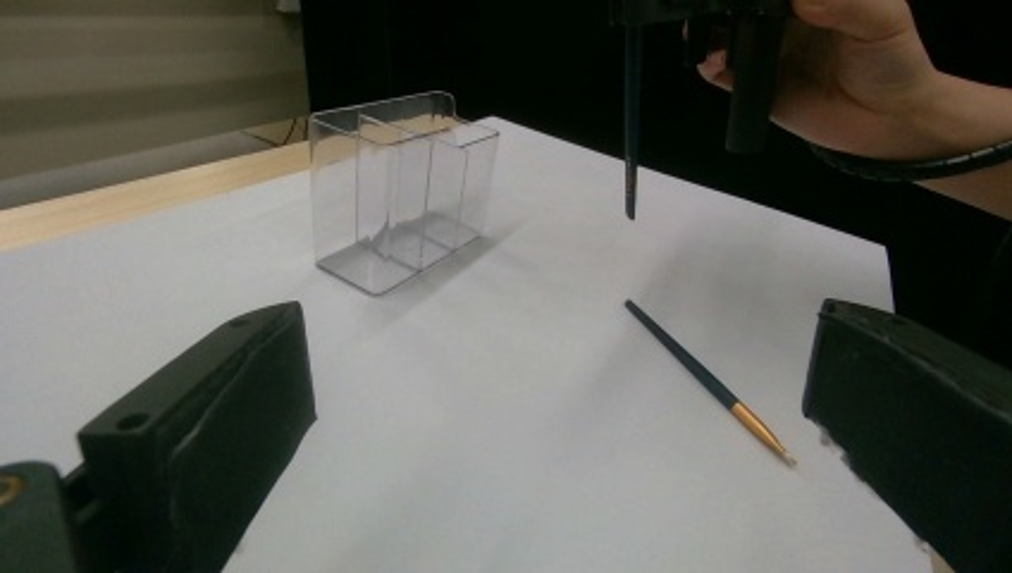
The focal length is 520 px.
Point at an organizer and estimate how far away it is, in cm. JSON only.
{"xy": [399, 185], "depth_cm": 30.3}
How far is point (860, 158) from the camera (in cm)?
31.0
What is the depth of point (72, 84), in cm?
122.2
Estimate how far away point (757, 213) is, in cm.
56.8
